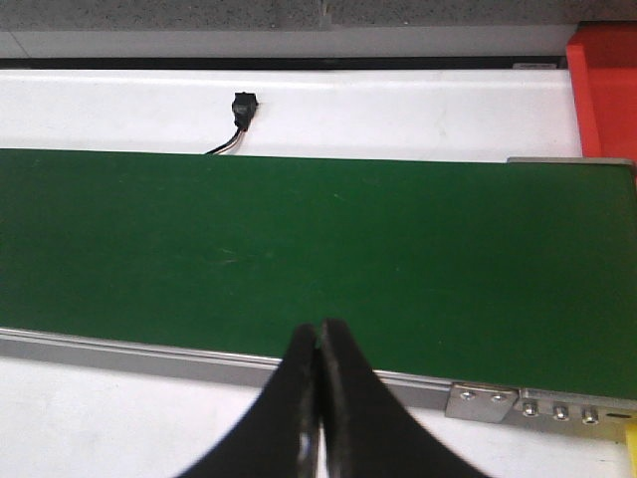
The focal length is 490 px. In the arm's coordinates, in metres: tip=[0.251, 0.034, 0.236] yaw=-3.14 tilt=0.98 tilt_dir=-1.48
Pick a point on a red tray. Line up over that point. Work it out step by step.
Red tray: at (605, 90)
Going straight down, the gripper lands at: (371, 473)
Error right in the picture ~ 0.225 m
Error up in the picture ~ 0.309 m
Picture right, in the arm's axes = (cos(yaw), sin(yaw)) = (cos(-3.14), sin(-3.14)) = (-1.000, -0.002)
Picture up, in the arm's axes = (-sin(yaw), cos(yaw)) = (0.002, -1.000)
Move = error right * picture right + error up * picture up = 0.225 * (-1.000, -0.002) + 0.309 * (0.002, -1.000) = (-0.224, -0.309) m
New position = tip + move = (0.251, 0.034) + (-0.224, -0.309) = (0.027, -0.275) m
Length of the move = sqrt((-0.224)**2 + (-0.309)**2) = 0.382 m
Lined up to begin with (within 0.02 m)? 0.382 >= 0.02, so no
